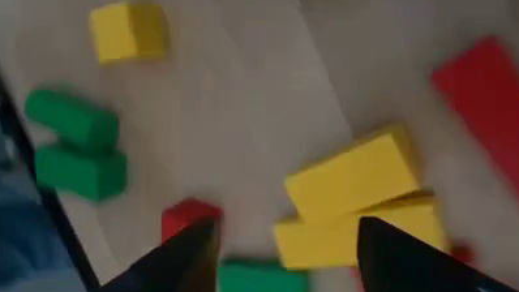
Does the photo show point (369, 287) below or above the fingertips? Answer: Below.
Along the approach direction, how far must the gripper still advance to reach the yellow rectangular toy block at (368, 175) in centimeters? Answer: About 8.9cm.
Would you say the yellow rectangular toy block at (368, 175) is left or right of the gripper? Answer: Right.
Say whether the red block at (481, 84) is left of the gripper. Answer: No.
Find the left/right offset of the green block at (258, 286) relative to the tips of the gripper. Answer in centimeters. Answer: Left by 0.4cm.
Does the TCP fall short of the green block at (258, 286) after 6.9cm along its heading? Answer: Yes.
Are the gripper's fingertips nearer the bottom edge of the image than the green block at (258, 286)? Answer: No.
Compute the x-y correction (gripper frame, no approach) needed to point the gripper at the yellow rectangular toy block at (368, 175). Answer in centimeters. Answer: Right by 4.6cm / down by 2.2cm.
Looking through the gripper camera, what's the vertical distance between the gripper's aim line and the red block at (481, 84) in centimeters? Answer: Up by 2.2cm.
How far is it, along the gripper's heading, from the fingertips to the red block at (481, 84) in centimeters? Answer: About 8.9cm.
